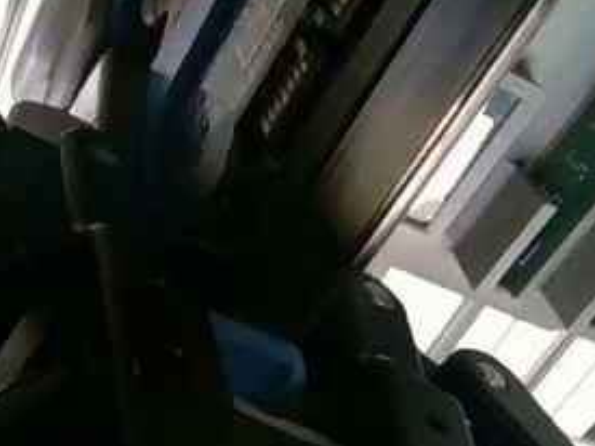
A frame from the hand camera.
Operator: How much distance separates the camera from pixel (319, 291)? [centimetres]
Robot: About 10.5 centimetres.
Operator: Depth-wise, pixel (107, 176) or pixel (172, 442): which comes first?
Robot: Pixel (172, 442) sits closer.
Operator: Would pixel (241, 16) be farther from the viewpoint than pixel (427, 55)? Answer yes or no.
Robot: yes
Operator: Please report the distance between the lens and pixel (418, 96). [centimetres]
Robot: 9.5 centimetres.
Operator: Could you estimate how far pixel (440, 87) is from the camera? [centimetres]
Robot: Maybe 9.4 centimetres.
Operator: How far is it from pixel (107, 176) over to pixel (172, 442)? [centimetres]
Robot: The distance is about 4.8 centimetres.
